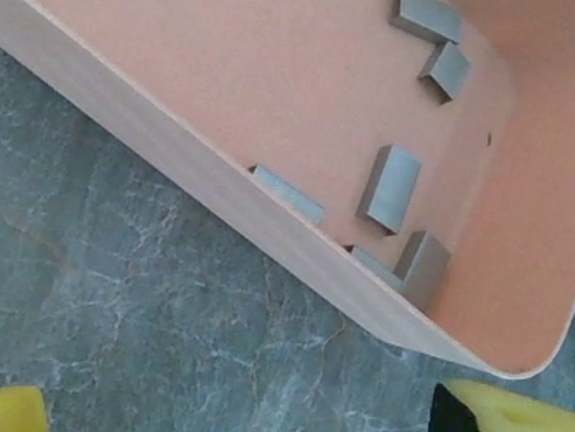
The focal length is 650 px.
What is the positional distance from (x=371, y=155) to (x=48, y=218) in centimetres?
9.8

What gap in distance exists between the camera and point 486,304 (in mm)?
189

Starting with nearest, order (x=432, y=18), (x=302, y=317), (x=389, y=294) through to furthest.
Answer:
(x=389, y=294) → (x=302, y=317) → (x=432, y=18)

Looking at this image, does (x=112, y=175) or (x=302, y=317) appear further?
(x=302, y=317)

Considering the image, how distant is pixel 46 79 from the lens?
14.7 cm

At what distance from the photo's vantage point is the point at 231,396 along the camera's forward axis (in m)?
0.17

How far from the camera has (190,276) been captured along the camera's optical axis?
165 mm

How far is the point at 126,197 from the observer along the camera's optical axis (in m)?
0.16

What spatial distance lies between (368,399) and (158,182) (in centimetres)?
8.6

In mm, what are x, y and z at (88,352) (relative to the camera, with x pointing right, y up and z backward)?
(-46, -32, -149)

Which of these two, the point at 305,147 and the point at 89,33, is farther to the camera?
the point at 305,147

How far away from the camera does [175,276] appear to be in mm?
163

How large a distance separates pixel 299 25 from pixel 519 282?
96 millimetres

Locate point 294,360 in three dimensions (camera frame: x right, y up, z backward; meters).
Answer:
(0.001, -0.039, -0.178)

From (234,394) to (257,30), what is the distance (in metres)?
0.10

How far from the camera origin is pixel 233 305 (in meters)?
0.17

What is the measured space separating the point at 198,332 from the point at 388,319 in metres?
0.05

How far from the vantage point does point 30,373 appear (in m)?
0.14

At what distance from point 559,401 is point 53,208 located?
0.589 feet

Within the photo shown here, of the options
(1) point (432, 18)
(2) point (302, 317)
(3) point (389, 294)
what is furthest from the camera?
(1) point (432, 18)

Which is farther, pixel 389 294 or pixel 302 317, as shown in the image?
pixel 302 317

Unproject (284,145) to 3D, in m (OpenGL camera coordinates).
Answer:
(-0.001, 0.020, -0.182)

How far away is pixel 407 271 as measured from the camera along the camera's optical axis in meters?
0.19
